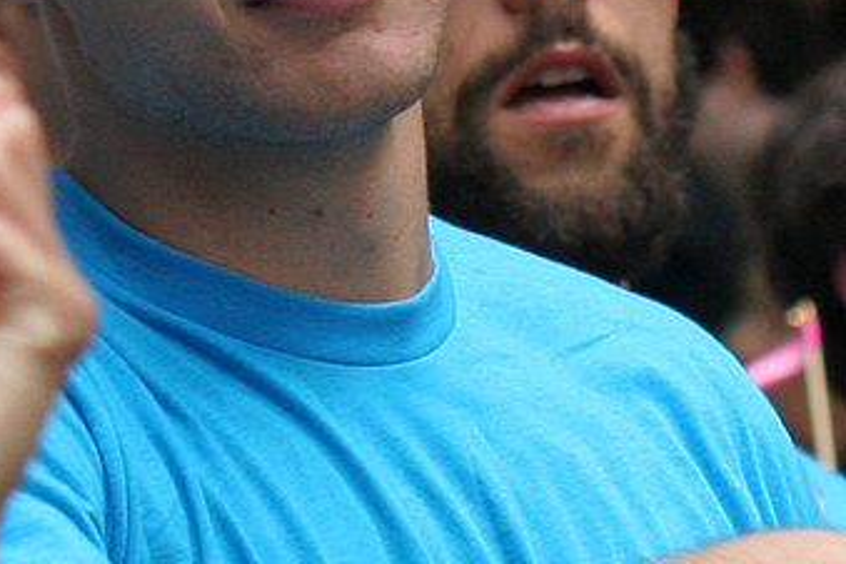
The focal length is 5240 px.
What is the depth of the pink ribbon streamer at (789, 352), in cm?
684.0
